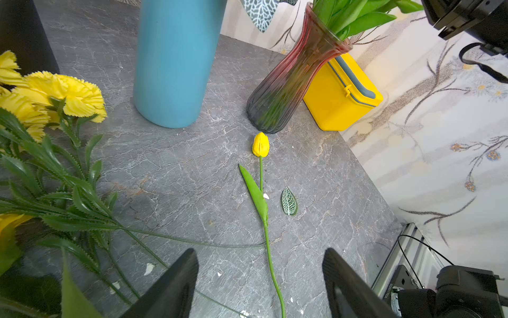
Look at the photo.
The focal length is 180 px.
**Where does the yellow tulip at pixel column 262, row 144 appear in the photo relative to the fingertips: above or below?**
The yellow tulip at pixel column 262, row 144 appears above the fingertips in the photo.

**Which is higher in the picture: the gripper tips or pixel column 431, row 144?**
Pixel column 431, row 144 is higher in the picture.

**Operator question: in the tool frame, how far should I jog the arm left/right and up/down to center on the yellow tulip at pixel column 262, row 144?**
Aligning the claw with the yellow tulip at pixel column 262, row 144 in the gripper's own frame takes 0.8cm to the right and 4.5cm down.

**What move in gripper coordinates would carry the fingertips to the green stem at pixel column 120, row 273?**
Using the gripper's own axes, the move from the fingertips to the green stem at pixel column 120, row 273 is 13.6cm to the left, 8.7cm down and 4.6cm forward.

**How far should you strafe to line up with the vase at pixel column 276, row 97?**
3.5cm to the right or so.

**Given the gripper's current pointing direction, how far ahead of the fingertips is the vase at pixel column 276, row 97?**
Close to 29.4cm.

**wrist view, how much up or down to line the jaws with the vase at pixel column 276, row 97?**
Shift 2.9cm up to line up.

